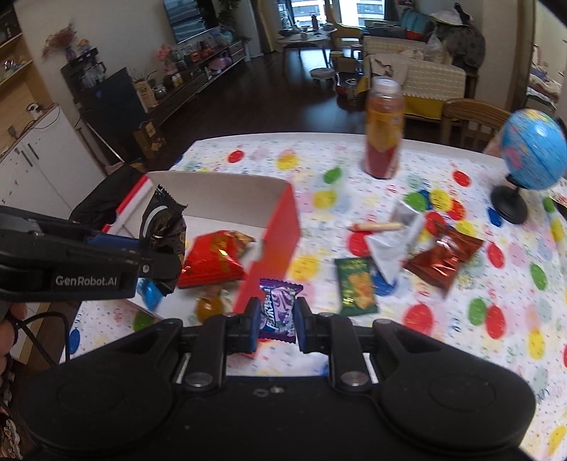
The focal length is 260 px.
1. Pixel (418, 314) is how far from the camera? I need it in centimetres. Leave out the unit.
30.1
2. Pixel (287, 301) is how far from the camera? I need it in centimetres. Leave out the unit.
14.7
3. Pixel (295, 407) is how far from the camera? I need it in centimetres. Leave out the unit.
4.9
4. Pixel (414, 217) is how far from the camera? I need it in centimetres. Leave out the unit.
34.7
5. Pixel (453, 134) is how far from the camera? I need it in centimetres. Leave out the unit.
158.1
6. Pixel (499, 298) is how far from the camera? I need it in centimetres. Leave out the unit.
27.9
